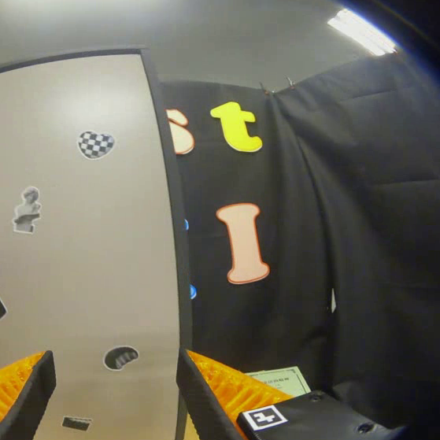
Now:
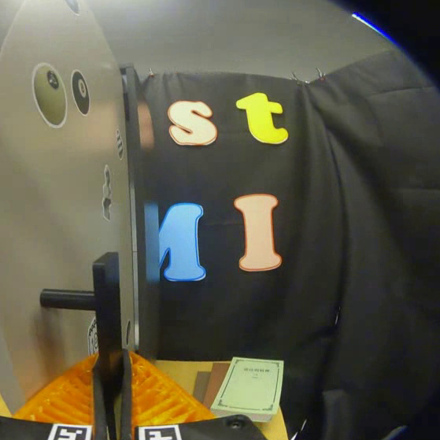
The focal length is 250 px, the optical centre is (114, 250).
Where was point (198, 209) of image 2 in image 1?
hidden
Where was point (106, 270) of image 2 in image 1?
moved
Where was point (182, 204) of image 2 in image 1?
hidden
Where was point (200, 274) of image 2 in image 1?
hidden
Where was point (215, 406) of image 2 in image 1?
hidden
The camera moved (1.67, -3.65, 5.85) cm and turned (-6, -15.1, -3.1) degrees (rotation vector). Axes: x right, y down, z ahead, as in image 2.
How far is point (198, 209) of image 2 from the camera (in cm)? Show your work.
In image 1: hidden, so can't triangulate
Estimated depth ≈ 85.1 cm
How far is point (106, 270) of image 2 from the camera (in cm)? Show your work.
In image 1: it moved, so can't triangulate
Estimated depth ≈ 10.7 cm
